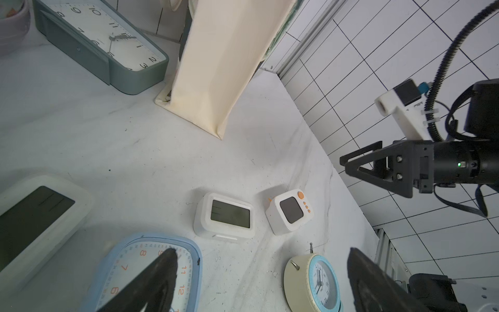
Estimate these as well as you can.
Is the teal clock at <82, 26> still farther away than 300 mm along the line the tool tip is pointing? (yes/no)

No.

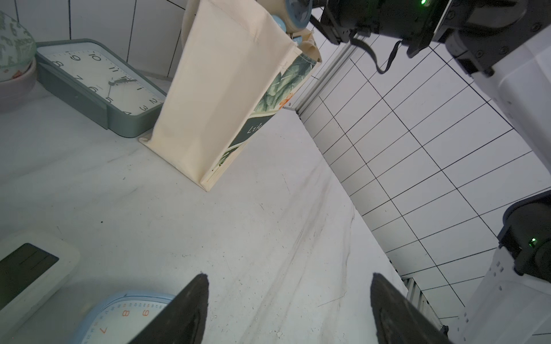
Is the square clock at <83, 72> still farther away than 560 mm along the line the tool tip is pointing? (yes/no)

No.

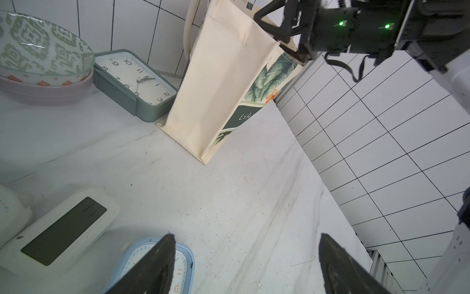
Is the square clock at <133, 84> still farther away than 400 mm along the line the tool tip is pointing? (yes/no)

No.

